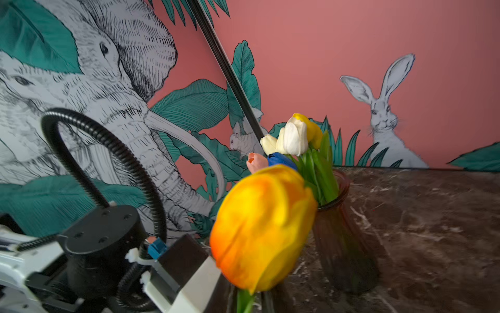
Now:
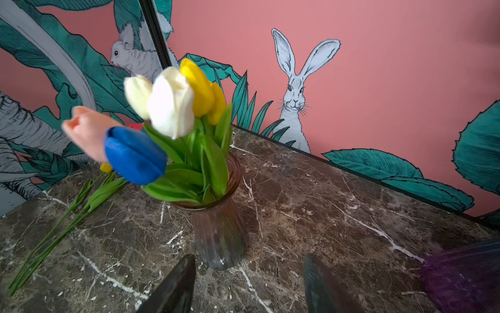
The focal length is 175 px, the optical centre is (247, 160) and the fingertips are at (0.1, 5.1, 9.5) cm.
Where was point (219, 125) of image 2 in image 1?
[321, 148]
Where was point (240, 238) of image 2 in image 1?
[368, 260]
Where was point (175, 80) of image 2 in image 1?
[294, 122]
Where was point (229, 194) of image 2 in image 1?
[341, 198]
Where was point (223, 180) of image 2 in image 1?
[333, 187]
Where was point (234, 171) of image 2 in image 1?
[342, 182]
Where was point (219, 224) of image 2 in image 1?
[339, 239]
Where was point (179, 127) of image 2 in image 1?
[301, 146]
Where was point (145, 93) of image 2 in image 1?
[272, 142]
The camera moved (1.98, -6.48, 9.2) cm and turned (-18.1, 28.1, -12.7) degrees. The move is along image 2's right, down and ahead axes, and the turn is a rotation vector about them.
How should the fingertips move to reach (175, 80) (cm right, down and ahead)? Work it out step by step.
In image 1: (294, 122)
Lens distortion: small
Without the rotation = (294, 122) rotated by (18.1, -28.1, 12.7) degrees = (222, 62)
Disparity in x = 222 - 175 = 47 px
Pixels from centre = 222 - 247 = -25 px
Depth = (focal length × move right - pixels from centre × move ahead) / disparity = (175 × 1.98 - (-25) × 9.2) / 47 = (346.5 - (-230)) / 47 = 576.5 / 47 = 12.3 cm
Right of the camera ≈ -5.1 cm
Down from the camera ≈ -5.3 cm
Offset = (right, down, depth) - fingertips = (-5.1, -5.3, 12.3) - (0.1, 5.1, 9.5) = (-5.2, -10.4, 2.8) cm
Would closing now pinch that exact spot? no
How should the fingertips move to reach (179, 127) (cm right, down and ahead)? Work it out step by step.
In image 1: (301, 146)
Lens distortion: small
Without the rotation = (301, 146) rotated by (18.1, -28.1, 12.7) degrees = (222, 91)
Disparity in x = 222 - 179 = 43 px
Pixels from centre = 222 - 247 = -25 px
Depth = (focal length × move right - pixels from centre × move ahead) / disparity = (175 × 1.98 - (-25) × 9.2) / 43 = (346.5 - (-230)) / 43 = 576.5 / 43 = 13.4 cm
Right of the camera = (x - centre x) × depth / focal length = (179 - 247) × 13.4 / 175 = -5.2 cm
Down from the camera = (y - centre y) × depth / focal length = (127 - 160) × 13.4 / 175 = -2.5 cm
Offset = (right, down, depth) - fingertips = (-5.2, -2.5, 13.4) - (0.1, 5.1, 9.5) = (-5.3, -7.6, 3.9) cm
Would closing now pinch that exact spot? no
